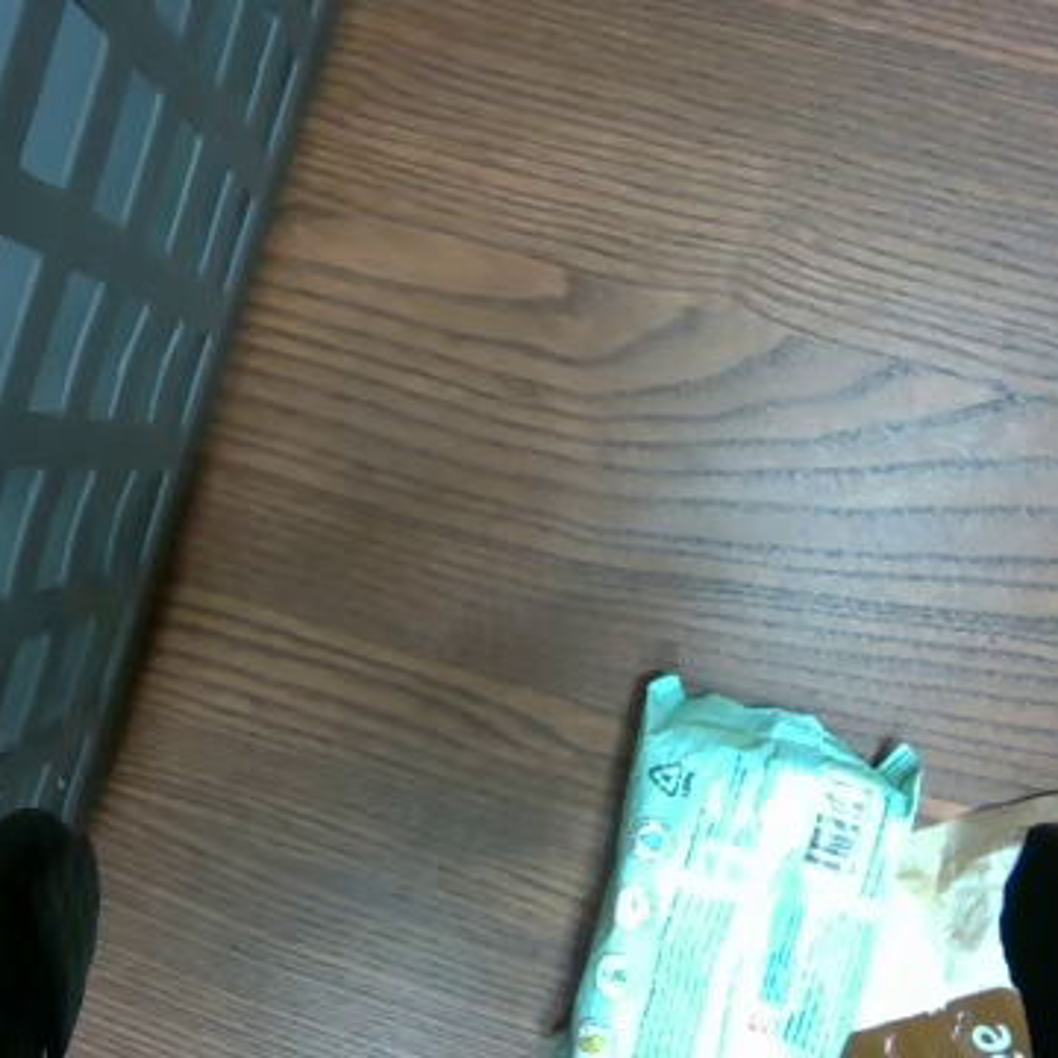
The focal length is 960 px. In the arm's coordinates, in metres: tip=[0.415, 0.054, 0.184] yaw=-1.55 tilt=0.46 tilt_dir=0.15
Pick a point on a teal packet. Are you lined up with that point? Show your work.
Teal packet: pixel (762, 818)
Spot straight below the gripper: (572, 646)
Error right in the picture ≈ 0.052 m
Error up in the picture ≈ -0.042 m
Picture right, in the arm's axes = (cos(yaw), sin(yaw)) = (cos(-1.55), sin(-1.55)) = (0.021, -1.000)
Picture up, in the arm's axes = (-sin(yaw), cos(yaw)) = (1.000, 0.021)
Move = error right × picture right + error up × picture up = 0.052 × (0.021, -1.000) + (-0.042) × (1.000, 0.021) = (-0.041, -0.053) m
Target = tip + move = (0.415, 0.054) + (-0.041, -0.053) = (0.374, 0.001) m
Length of the move = √((-0.041)² + (-0.053)²) = 0.067 m
Lined up (within 0.02 m)? 0.067 ≥ 0.02, so no
